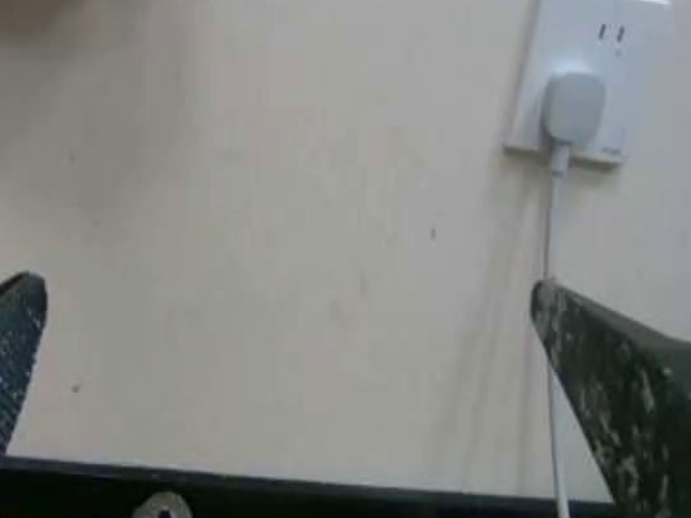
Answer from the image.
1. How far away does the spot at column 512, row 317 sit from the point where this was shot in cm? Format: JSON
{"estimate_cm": 50.3}
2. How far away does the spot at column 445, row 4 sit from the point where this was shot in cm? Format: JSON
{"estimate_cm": 40.7}
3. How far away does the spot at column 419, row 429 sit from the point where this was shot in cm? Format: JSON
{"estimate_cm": 53.1}
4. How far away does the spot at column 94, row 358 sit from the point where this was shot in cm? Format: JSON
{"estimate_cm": 46.9}
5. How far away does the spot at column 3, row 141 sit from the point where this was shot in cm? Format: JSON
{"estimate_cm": 39.6}
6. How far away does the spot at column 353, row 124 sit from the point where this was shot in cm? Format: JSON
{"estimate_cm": 42.7}
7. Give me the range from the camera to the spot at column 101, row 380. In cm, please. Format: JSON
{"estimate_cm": 47.6}
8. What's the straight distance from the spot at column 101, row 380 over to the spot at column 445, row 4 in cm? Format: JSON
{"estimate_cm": 33.0}
